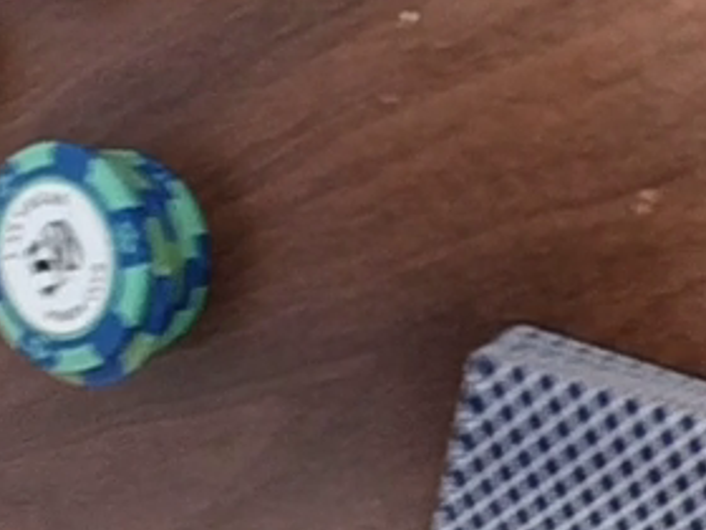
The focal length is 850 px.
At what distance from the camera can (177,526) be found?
169 millimetres

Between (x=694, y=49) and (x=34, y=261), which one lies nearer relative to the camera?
(x=694, y=49)

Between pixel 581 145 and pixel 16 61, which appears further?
pixel 16 61

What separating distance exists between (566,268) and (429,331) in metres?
0.026

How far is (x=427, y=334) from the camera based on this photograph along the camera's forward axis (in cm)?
14.4

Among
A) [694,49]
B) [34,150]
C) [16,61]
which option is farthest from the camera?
[16,61]

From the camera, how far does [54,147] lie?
14.3 cm

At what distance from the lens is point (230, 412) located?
0.161 m

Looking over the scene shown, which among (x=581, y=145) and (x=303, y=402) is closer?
(x=581, y=145)

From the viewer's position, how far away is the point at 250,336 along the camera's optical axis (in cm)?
15.7

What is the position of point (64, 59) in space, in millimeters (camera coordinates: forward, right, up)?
(166, -61, 40)

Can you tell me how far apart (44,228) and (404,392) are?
7.0 centimetres

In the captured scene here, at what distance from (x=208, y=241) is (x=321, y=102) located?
34mm

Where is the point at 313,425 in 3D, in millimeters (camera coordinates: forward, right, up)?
(155, -8, -29)

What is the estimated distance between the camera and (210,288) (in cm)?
15.9

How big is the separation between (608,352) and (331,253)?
50 millimetres

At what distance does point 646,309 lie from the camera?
0.428 ft

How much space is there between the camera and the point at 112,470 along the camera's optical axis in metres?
0.174

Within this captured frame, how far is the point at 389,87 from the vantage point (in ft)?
0.464

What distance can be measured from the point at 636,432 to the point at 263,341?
0.070 metres

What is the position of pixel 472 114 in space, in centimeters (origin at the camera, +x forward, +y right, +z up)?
(13.7, 1.9, 2.5)

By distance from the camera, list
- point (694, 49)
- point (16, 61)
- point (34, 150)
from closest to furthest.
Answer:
point (694, 49), point (34, 150), point (16, 61)

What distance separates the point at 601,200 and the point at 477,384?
36mm
